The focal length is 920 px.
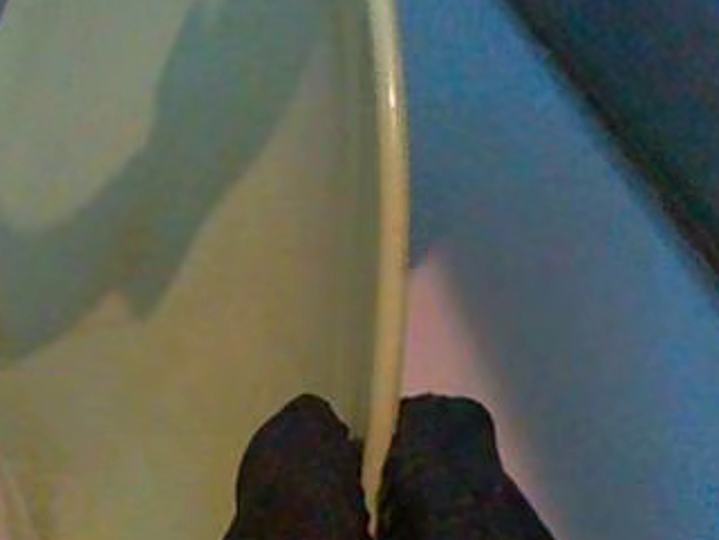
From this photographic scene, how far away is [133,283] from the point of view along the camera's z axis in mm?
167

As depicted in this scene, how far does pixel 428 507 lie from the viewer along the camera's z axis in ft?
0.234

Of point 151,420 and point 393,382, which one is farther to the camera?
point 151,420

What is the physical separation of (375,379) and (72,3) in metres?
0.155

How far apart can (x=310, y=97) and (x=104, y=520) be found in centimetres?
8.1

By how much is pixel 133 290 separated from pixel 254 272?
0.038 m

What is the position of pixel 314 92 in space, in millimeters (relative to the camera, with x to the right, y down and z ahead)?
(-7, -25, 135)

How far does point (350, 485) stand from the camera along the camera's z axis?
0.076 metres

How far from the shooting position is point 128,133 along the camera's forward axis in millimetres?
179

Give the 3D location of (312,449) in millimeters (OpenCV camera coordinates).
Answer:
(-4, 16, 78)

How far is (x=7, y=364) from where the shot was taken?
0.200 meters

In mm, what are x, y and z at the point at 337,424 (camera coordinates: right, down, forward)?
(-2, 15, 87)

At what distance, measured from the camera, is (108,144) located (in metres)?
0.185

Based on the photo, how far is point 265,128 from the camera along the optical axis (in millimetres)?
144

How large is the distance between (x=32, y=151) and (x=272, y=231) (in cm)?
9.9

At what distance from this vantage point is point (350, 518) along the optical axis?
7.1cm

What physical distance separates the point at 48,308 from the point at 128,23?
6.1cm

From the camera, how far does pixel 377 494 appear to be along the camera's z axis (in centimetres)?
8.2

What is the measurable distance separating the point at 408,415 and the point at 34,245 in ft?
0.463
